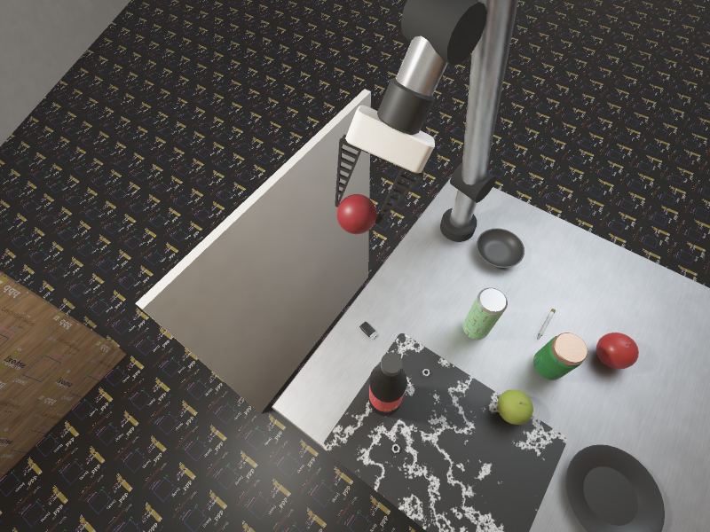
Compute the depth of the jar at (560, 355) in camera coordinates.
I'd say 27.6 inches.

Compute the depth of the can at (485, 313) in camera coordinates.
I'd say 28.4 inches.

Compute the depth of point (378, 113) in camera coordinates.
I'd say 19.2 inches.

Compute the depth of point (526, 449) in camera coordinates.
I'd say 28.4 inches.

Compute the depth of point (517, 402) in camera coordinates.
I'd say 27.9 inches.

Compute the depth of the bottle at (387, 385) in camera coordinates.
I'd say 24.1 inches.

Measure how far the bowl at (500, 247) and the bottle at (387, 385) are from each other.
~19.0 inches

